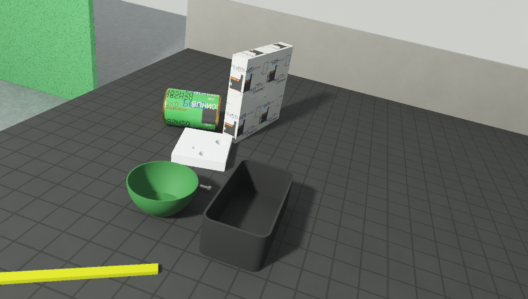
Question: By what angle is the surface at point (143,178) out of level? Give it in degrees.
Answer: 66

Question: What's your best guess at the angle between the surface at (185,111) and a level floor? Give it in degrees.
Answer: 73

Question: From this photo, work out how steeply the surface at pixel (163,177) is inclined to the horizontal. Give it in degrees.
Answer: 62

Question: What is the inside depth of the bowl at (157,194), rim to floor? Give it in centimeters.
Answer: 4

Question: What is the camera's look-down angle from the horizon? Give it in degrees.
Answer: 29

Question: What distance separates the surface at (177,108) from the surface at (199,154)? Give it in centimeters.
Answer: 12

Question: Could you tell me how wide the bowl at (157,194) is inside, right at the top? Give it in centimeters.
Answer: 10

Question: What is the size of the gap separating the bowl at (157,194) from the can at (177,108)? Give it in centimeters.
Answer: 18

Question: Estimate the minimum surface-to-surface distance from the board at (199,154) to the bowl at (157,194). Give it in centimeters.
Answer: 7

